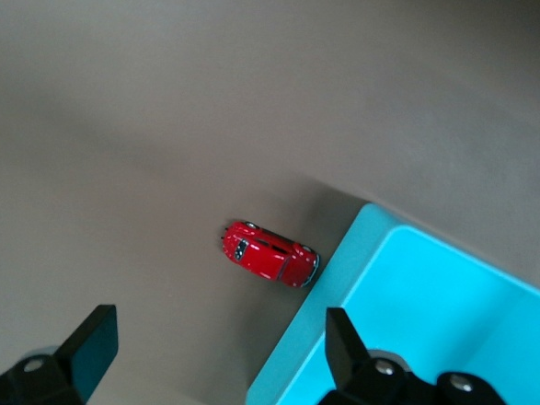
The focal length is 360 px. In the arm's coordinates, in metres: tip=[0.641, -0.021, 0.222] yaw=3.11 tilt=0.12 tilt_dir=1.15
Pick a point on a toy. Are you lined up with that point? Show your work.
Toy: pixel (273, 257)
Going straight down, the gripper lands at: (244, 196)
Error right in the image ≈ 0.029 m
Error up in the image ≈ -0.057 m
Image right, in the arm's axes = (cos(yaw), sin(yaw)) = (cos(3.11), sin(3.11)) = (-1.000, 0.032)
Image up, in the arm's axes = (-sin(yaw), cos(yaw)) = (-0.032, -1.000)
Move = error right * image right + error up * image up = 0.029 * (-1.000, 0.032) + (-0.057) * (-0.032, -1.000) = (-0.027, 0.058) m
Target = tip + move = (0.641, -0.021) + (-0.027, 0.058) = (0.614, 0.037) m
Distance to move = sqrt((-0.027)^2 + 0.058^2) = 0.064 m
Lined up (within 0.02 m)? 0.064 >= 0.02, so no
